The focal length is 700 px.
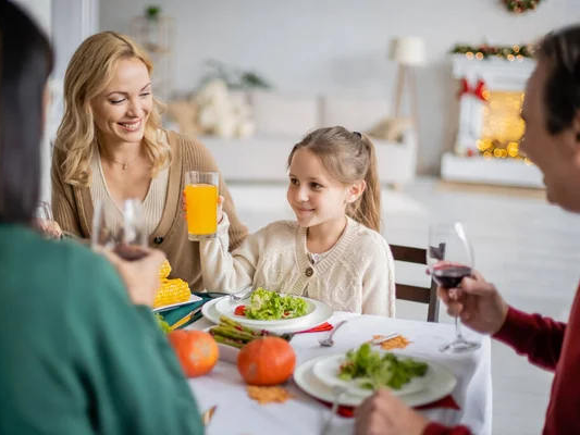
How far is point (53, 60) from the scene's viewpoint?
0.86 meters

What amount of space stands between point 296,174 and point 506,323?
0.83m

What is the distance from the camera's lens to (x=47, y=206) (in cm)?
165

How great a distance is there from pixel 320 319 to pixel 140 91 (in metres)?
1.03

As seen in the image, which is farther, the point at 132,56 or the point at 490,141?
the point at 490,141

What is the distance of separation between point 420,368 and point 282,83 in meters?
8.75

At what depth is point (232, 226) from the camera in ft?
7.98

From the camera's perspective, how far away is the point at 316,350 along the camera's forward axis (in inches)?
59.3

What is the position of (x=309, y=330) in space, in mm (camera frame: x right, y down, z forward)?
(45, 260, 1617)

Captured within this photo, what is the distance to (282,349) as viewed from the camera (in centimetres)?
129

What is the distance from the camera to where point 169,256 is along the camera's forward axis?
2356 millimetres

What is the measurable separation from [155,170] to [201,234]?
0.51 m

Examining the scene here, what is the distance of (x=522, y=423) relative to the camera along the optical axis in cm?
286

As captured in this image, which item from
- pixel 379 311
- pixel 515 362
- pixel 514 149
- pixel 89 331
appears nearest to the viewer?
pixel 89 331

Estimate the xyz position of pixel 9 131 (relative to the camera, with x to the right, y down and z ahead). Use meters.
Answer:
(-0.31, -0.10, 0.77)

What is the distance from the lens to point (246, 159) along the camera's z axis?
8181 mm

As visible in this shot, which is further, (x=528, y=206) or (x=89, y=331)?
(x=528, y=206)

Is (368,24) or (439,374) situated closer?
(439,374)

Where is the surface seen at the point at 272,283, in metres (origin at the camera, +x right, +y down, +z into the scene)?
(-0.05, 0.20, 2.10)

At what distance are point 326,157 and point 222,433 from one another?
1132 millimetres

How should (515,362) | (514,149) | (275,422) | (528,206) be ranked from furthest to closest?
(514,149), (528,206), (515,362), (275,422)

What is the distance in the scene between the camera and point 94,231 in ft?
3.81

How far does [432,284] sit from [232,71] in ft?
26.8
